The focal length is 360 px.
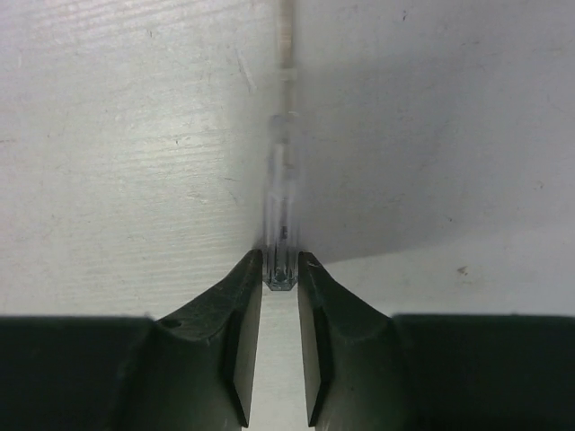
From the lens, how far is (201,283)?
0.517 feet

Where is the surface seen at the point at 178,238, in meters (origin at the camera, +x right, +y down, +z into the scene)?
(-0.043, 0.010, 0.143)

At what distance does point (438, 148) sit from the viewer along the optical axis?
119 millimetres

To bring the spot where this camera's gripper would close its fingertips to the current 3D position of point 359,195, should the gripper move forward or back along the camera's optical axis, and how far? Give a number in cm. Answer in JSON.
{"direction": "back", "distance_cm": 1.9}

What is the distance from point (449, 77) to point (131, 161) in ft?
0.350

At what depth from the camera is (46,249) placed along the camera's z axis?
5.76 inches

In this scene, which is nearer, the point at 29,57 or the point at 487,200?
the point at 29,57

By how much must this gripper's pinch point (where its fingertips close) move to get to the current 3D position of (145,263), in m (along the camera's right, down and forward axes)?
(-0.057, 0.002, 0.002)

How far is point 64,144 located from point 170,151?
1.42 inches

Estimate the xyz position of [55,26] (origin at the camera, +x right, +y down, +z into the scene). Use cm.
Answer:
(-6.5, -5.3, 9.8)

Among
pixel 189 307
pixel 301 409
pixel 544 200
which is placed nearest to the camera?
pixel 189 307

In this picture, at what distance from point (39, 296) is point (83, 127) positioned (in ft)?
0.314

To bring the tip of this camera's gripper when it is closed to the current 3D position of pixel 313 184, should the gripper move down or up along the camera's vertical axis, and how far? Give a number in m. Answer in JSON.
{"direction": "up", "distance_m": 0.029}

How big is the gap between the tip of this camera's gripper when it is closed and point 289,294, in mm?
23

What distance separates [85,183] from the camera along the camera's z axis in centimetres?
12.8

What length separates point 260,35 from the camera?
99mm

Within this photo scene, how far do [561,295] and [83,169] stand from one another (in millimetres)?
210

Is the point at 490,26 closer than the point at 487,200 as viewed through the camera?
Yes

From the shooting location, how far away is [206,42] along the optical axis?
0.100 m

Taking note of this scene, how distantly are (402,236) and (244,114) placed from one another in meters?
0.078

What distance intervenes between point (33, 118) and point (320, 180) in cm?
9.7

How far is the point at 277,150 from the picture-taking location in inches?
4.71

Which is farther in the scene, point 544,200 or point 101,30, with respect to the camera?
point 544,200

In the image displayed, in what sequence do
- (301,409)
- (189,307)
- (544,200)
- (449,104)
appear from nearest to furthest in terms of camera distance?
(189,307), (449,104), (544,200), (301,409)

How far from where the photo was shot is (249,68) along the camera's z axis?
105 mm

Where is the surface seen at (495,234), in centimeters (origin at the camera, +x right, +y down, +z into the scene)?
(8.4, 0.8, 14.1)

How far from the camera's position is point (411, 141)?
11.8 cm
